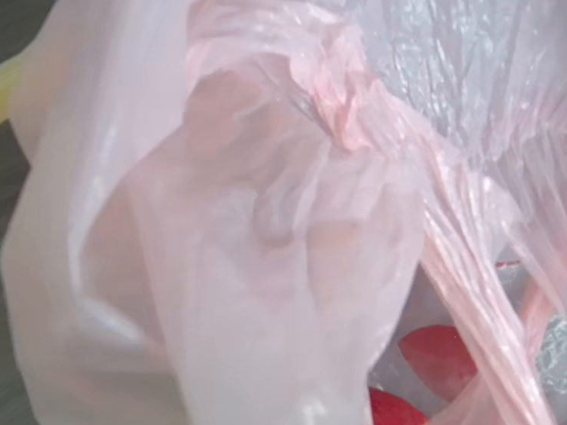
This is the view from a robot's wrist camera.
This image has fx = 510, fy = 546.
### Let me know the depth of the point at column 489, row 136. Round it.
15 cm.

### If you stretched a string from the point at column 406, row 4 straight to the point at column 489, row 136, how long would it be? Round it.
5 cm.

### The point at column 534, row 156 — depth? Round it.
16 cm.

### Tell me how far into the scene the point at column 526, row 169 sits, measured from the camera. Round it.
16 cm.

### Report the depth value at the point at column 24, row 395. Round it.
21 cm.

### How far away does the point at column 406, row 4 sit from the point where this was shot? Round it.
13 cm.

